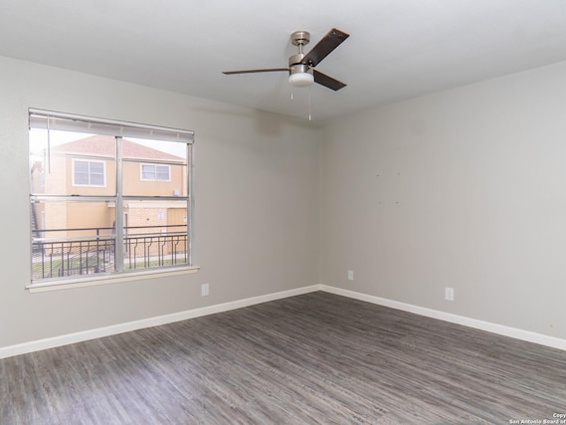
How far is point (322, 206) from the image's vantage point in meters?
5.24

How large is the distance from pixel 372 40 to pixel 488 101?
1623mm

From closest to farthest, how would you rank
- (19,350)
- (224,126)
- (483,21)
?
(483,21)
(19,350)
(224,126)

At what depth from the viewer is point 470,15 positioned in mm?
2314

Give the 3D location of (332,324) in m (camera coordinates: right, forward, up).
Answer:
(0.52, 3.74, -1.18)

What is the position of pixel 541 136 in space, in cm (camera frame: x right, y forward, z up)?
(231, 321, 67)

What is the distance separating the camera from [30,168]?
3.00 meters

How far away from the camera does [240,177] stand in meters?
4.35

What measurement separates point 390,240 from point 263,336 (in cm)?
199

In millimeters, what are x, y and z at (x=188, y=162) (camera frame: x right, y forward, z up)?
(-1067, 3977, 561)

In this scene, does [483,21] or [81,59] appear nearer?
[483,21]

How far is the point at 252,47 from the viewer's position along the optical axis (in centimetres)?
274

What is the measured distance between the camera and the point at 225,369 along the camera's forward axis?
2.70m

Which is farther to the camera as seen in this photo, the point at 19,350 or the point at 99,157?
the point at 99,157

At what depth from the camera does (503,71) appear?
10.7ft

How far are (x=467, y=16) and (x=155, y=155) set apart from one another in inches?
119

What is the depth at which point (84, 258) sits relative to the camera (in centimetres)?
336

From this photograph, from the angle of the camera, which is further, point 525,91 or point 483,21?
point 525,91

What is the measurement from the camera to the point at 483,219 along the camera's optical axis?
3.56 metres

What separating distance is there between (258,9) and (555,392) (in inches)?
123

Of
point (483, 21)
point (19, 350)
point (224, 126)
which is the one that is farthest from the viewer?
point (224, 126)

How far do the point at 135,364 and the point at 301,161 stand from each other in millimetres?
3293

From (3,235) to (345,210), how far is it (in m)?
3.77
